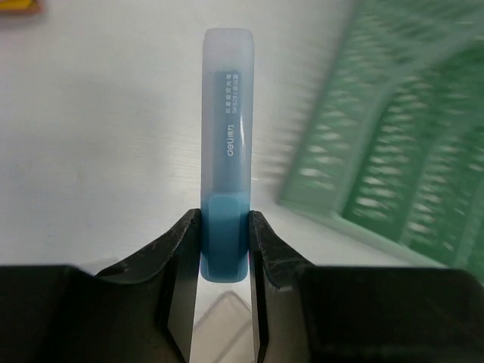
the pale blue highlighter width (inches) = 0.9
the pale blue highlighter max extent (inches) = 4.4
